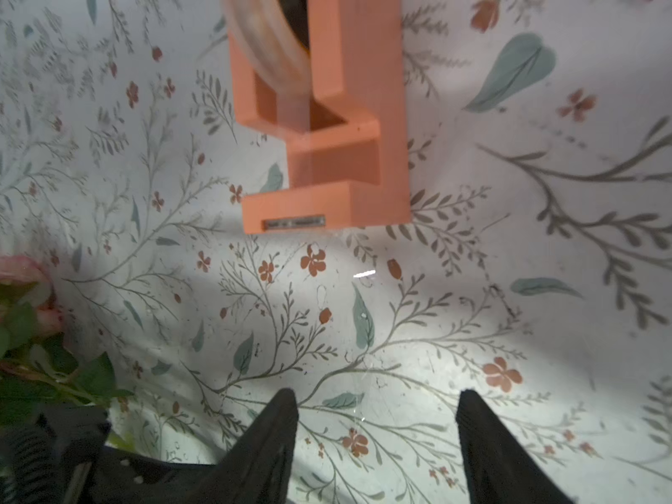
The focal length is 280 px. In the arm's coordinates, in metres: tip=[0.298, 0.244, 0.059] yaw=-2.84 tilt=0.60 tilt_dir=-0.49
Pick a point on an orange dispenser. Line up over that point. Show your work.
Orange dispenser: at (339, 127)
Spot straight below the gripper: (420, 355)
Gap right in the picture ≈ -0.021 m
Gap up in the picture ≈ 0.092 m
Picture right, in the arm's axes = (cos(yaw), sin(yaw)) = (cos(-2.84), sin(-2.84)) = (-0.955, -0.297)
Picture up, in the arm's axes = (-sin(yaw), cos(yaw)) = (0.297, -0.955)
Move = gap right × picture right + gap up × picture up = -0.021 × (-0.955, -0.297) + 0.092 × (0.297, -0.955) = (0.047, -0.082) m
Goal = tip + move = (0.298, 0.244) + (0.047, -0.082) = (0.345, 0.162) m
Length of the move = √(0.047² + (-0.082)²) = 0.095 m
Lined up to begin with (within 0.02 m)? 0.095 ≥ 0.02, so no
